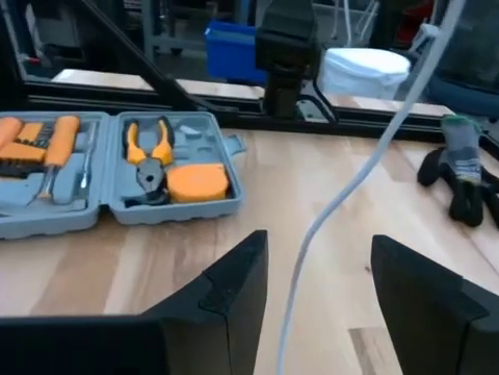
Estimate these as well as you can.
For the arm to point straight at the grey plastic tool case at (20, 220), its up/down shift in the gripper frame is 6 cm down.
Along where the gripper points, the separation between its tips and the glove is 37 cm.
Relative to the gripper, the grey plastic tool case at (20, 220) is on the left.
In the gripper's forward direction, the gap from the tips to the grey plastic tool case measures 14 cm.
